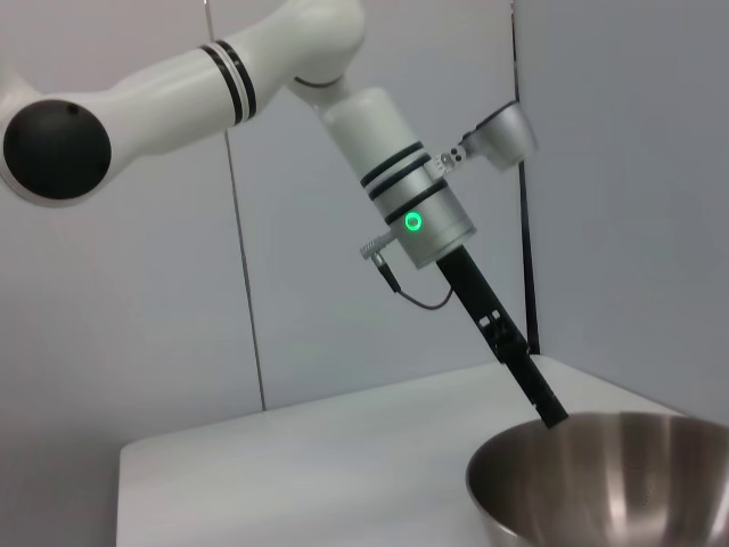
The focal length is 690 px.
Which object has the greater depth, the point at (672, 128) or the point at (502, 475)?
Looks like the point at (672, 128).
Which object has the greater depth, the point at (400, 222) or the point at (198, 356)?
Looks like the point at (198, 356).
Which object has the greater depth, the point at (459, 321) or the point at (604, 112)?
Looks like the point at (459, 321).
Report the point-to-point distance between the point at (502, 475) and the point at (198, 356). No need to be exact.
Close to 46 cm.
